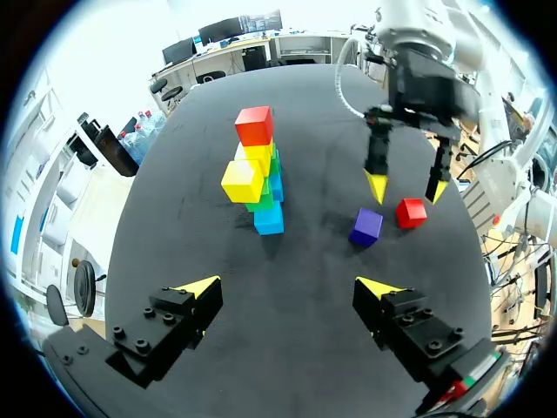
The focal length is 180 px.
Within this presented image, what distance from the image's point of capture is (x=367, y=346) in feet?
0.489

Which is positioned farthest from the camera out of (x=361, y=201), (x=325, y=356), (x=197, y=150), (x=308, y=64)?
(x=308, y=64)

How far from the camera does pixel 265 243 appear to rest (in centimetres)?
22.3

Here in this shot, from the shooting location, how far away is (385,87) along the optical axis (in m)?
1.521

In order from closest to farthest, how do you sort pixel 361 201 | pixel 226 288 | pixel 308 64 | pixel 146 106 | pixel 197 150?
pixel 226 288
pixel 361 201
pixel 197 150
pixel 308 64
pixel 146 106

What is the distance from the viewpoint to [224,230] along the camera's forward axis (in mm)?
236

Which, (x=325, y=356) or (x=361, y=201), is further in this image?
(x=361, y=201)

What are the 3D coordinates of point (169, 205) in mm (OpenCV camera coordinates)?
(-201, -12, 267)

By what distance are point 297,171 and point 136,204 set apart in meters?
0.329

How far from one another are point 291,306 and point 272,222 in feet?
0.318

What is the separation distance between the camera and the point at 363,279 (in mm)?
95

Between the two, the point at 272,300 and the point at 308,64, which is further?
the point at 308,64

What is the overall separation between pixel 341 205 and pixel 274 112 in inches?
10.56

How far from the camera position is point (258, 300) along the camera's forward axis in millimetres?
189

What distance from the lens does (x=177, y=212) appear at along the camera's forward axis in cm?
25.9

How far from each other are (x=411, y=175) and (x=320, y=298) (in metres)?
0.243

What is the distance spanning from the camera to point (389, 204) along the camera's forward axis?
232 mm

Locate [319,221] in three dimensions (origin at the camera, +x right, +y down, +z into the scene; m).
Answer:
(0.042, 0.011, 0.230)

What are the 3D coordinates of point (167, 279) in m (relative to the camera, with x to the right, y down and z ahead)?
(-0.168, 0.093, 0.206)

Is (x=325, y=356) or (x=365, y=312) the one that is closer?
(x=365, y=312)

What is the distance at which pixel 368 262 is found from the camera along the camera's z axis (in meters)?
0.198

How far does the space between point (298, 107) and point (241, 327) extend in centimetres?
42.6

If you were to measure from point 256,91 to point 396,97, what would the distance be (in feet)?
1.433
